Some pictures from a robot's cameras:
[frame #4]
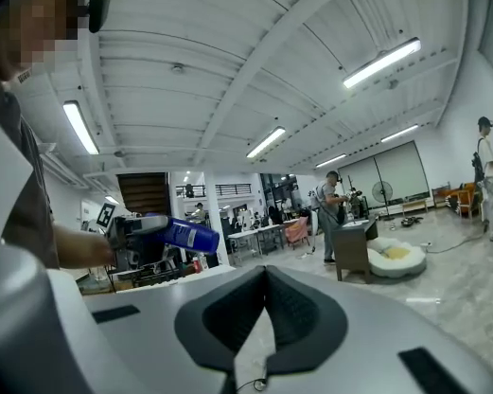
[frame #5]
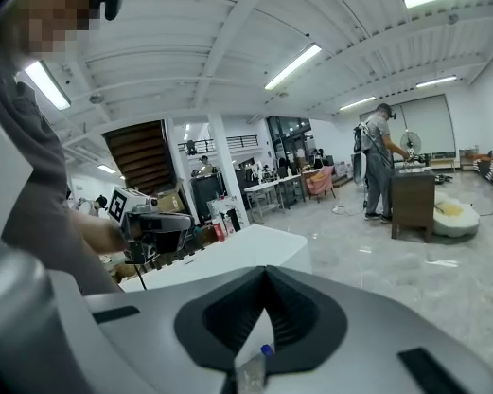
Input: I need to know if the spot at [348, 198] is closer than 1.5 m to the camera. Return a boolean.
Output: false
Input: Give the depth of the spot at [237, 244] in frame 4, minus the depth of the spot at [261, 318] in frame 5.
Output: 3.13 m
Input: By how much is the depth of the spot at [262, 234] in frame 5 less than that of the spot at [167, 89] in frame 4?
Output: 0.35 m
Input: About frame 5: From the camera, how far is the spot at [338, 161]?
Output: approx. 4.73 m
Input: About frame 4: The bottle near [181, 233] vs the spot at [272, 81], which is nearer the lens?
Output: the bottle near [181, 233]
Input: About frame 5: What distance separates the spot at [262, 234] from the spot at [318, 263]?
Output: approx. 0.77 m
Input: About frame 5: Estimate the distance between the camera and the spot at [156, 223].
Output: approx. 0.25 m
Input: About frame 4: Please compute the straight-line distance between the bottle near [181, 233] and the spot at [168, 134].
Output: approx. 2.91 m
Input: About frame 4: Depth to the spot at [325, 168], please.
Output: approx. 4.78 m
